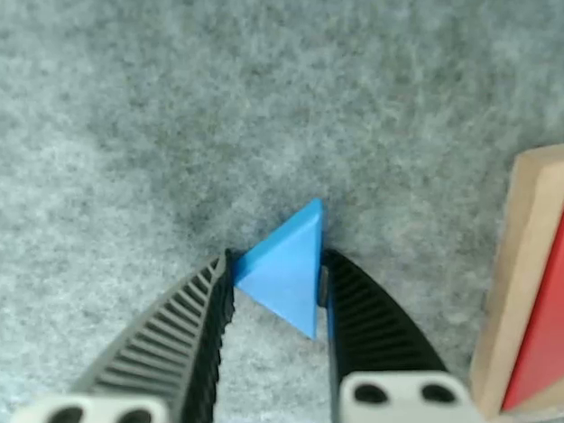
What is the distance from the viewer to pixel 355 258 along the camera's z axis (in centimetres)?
11.1

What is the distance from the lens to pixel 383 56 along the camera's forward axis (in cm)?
8.4

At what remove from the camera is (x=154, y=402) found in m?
0.071

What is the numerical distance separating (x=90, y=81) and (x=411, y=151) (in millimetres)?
71

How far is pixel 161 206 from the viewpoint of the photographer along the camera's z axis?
0.099 metres

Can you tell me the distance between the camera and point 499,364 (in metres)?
0.138

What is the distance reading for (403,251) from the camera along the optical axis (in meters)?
0.111

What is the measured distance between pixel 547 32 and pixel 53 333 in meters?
0.145

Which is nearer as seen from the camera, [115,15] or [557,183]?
[115,15]

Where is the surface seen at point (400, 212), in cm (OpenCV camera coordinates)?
(3.0, 0.0, 10.4)

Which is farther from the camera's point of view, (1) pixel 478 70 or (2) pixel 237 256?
(2) pixel 237 256

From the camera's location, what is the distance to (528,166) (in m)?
0.101

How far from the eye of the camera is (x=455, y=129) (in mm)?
94

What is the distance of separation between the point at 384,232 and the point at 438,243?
0.016 metres

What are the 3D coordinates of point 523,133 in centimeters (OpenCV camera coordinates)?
(5.6, -1.8, 9.5)

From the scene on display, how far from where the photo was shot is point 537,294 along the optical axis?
123 millimetres

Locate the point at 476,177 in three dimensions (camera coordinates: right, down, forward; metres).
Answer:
(0.048, -0.008, 0.100)

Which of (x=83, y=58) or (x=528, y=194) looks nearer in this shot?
(x=83, y=58)

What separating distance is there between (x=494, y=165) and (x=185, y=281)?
81 mm

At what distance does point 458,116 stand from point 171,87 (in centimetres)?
6.3

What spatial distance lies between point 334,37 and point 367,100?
0.015 m
